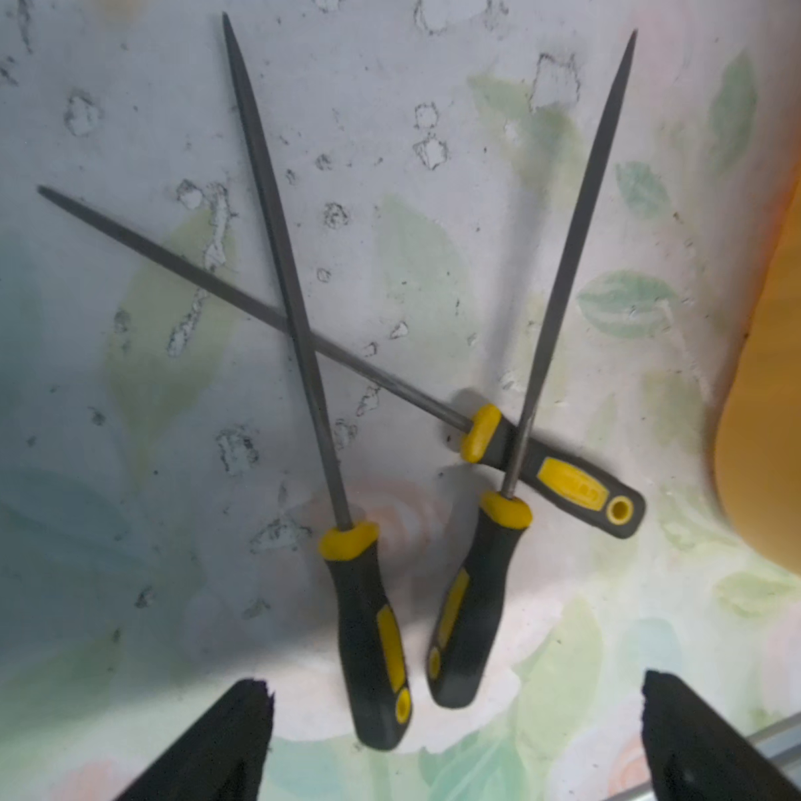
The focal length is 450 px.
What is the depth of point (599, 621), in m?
0.153
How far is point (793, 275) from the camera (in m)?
0.135
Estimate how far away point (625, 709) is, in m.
0.161
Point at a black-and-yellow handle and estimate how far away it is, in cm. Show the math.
Location: (372, 657)
Endpoints: (347, 531), (390, 749)
Size in the image = √((390 - 347)² + (749 - 531)²) = 222 px
True size ≈ 5.7 cm
Distance from the camera = focal length · true size / size in the image = 450 · 5.7 / 222 = 11.6 cm
